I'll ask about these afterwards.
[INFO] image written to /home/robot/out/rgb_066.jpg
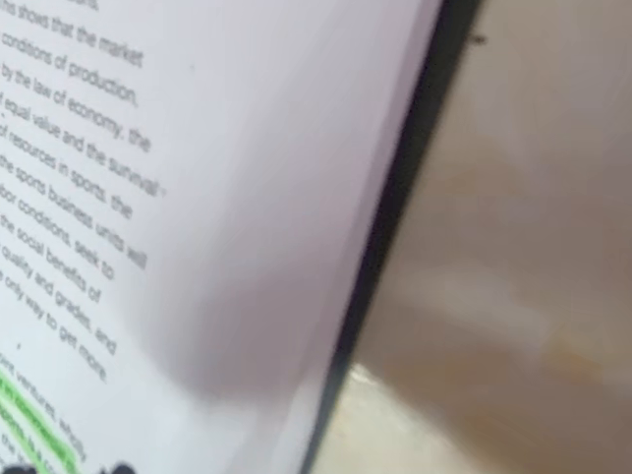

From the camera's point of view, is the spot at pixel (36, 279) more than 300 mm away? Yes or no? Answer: No.
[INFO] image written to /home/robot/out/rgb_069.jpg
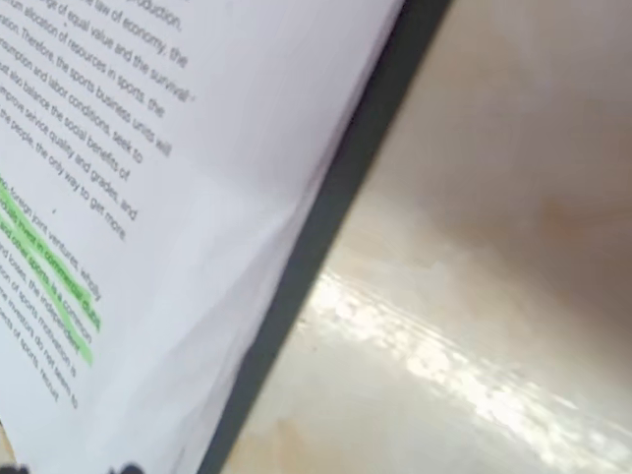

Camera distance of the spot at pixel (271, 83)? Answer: ~137 mm.
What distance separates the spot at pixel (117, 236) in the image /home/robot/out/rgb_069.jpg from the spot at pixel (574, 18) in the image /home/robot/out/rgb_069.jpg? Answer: ~104 mm.
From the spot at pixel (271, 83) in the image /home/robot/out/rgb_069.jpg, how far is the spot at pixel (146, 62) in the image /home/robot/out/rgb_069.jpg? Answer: ~34 mm.
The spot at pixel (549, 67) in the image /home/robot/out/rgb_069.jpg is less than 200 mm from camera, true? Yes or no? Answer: Yes.
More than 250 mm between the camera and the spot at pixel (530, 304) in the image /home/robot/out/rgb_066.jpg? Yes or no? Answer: No.
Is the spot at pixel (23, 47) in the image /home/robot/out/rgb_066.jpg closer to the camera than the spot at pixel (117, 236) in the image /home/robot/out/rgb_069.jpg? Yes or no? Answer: Yes.
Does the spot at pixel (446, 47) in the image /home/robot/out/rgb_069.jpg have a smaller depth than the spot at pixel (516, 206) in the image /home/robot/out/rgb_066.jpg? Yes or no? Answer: No.
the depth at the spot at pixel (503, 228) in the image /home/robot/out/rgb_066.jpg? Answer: ~106 mm.
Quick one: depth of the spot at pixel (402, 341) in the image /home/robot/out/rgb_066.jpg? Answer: ~116 mm.
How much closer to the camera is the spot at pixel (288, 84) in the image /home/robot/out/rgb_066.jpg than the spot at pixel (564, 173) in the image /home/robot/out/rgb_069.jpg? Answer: 21 mm.
